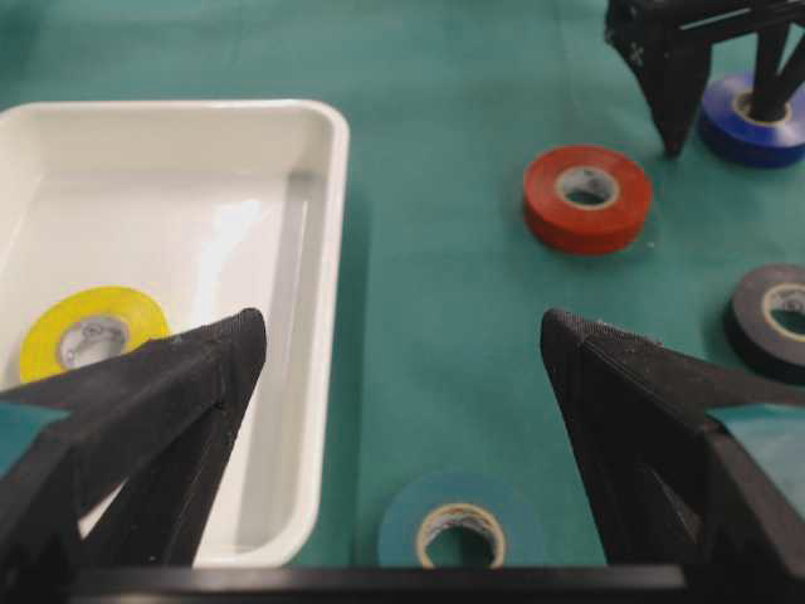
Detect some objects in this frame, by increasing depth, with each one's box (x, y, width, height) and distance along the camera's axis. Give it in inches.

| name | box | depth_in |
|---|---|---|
| blue tape roll | [379, 473, 169, 95] | 14.4 |
| black tape roll | [726, 264, 79, 120] | 16.4 |
| yellow tape roll | [20, 287, 150, 96] | 16.8 |
| red tape roll | [525, 146, 128, 109] | 19.5 |
| white plastic tray | [0, 101, 348, 465] | 19.8 |
| blue tape roll | [698, 74, 107, 93] | 20.1 |

